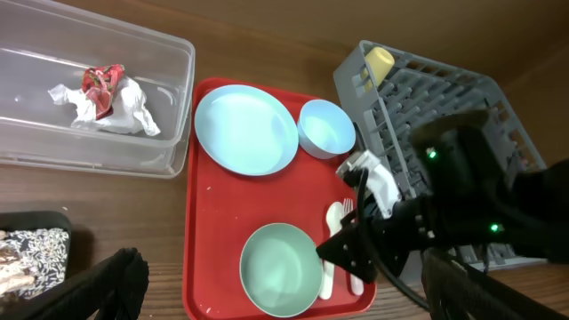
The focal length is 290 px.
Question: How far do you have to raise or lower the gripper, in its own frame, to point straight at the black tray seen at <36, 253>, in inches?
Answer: down: 6.5

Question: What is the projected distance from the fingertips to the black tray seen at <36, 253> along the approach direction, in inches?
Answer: 6.8

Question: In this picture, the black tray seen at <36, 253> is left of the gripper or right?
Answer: left

